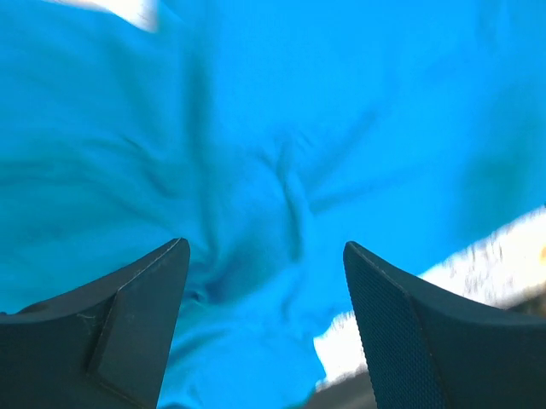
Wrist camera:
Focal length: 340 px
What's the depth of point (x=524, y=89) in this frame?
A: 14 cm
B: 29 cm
B
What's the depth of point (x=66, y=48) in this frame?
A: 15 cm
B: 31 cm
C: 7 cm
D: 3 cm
A
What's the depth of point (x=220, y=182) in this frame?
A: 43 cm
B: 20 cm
B
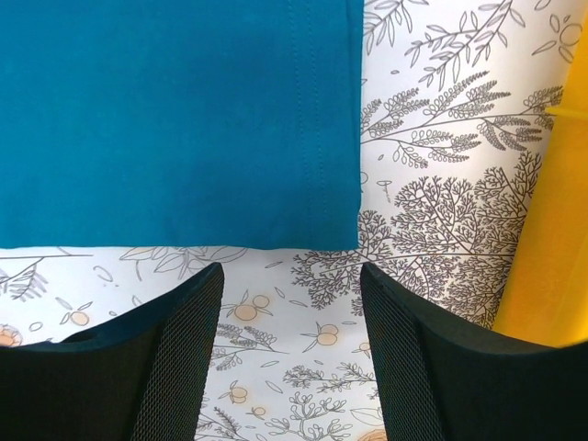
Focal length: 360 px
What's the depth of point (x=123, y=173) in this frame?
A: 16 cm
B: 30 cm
A
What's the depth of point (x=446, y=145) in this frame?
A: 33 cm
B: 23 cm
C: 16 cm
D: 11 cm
C
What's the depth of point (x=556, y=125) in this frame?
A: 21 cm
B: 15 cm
B
